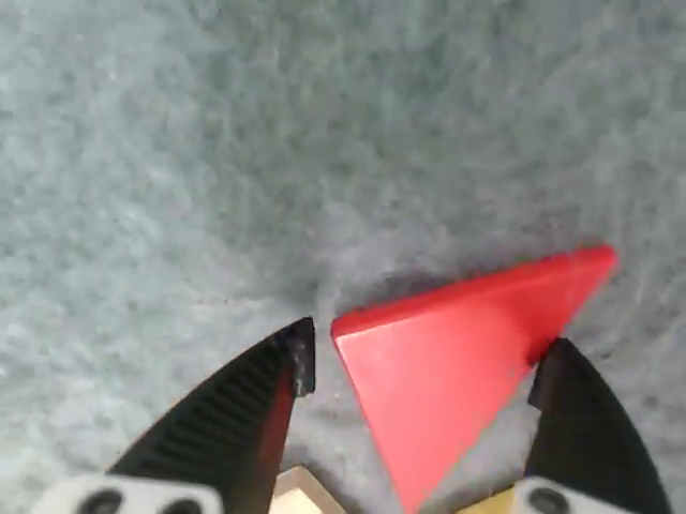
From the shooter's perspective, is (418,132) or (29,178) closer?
(418,132)

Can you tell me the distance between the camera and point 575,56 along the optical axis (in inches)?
3.86

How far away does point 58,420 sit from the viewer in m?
0.17

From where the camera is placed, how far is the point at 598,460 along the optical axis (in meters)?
0.08

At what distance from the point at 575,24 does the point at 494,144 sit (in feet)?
0.09

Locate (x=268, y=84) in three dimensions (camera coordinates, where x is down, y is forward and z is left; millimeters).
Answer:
(-38, 109, 15)

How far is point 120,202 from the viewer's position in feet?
0.42

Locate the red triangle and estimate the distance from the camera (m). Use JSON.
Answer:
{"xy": [460, 364], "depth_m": 0.124}

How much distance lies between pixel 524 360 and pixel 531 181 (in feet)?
0.15

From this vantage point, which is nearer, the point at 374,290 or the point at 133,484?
the point at 133,484

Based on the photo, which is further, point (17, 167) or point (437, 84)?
point (17, 167)

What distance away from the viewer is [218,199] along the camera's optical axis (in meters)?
0.12

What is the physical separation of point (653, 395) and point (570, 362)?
4.1 centimetres

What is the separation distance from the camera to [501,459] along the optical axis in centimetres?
14.8

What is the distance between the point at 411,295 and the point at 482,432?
51 millimetres

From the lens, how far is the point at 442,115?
107mm

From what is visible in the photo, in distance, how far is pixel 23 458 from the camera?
0.585 feet

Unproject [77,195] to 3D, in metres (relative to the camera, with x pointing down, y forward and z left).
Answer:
(-0.015, 0.129, 0.068)
